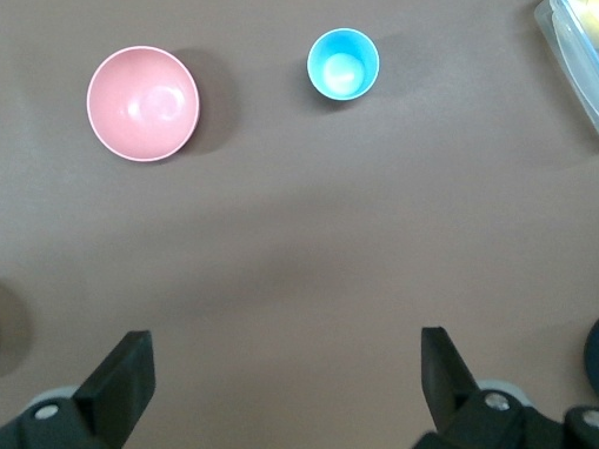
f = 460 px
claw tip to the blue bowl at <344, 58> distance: 43.8 centimeters.
